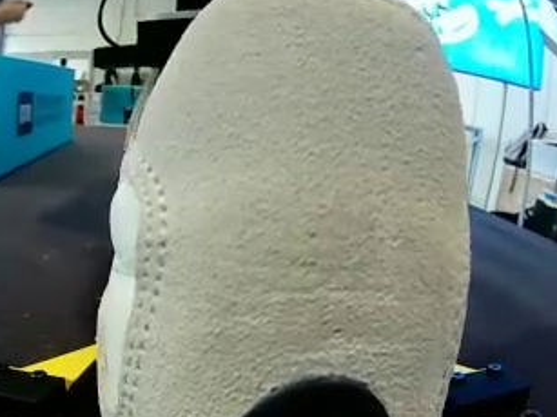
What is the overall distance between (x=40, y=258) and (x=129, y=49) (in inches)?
5.93

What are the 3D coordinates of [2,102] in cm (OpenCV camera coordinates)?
(-29.6, -11.5, 32.6)

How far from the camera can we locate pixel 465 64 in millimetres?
1704

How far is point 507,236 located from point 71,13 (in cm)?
697.2

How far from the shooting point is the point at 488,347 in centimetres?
17.7

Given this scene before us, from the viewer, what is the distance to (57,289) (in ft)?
0.581

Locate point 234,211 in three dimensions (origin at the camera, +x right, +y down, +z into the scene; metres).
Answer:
(-0.005, 0.000, 0.046)

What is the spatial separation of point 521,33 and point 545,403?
2.018 meters

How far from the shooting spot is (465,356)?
169mm

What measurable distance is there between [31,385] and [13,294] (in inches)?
5.30

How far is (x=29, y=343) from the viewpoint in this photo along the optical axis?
0.430ft

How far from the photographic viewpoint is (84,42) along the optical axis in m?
5.392

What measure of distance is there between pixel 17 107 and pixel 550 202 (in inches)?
106.94

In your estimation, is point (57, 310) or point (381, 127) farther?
point (57, 310)

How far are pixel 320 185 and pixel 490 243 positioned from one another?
390 mm

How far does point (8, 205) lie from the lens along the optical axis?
0.911 feet

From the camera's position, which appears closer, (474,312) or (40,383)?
(40,383)

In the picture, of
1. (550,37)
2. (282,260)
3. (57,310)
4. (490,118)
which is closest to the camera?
(282,260)

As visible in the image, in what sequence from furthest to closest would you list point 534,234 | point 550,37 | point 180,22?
point 550,37, point 534,234, point 180,22

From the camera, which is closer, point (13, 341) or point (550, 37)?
point (13, 341)

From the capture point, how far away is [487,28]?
1.597 m

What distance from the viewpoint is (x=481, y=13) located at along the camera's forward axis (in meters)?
1.589

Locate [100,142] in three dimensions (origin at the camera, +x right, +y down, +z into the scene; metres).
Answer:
(-0.335, -0.126, 0.665)
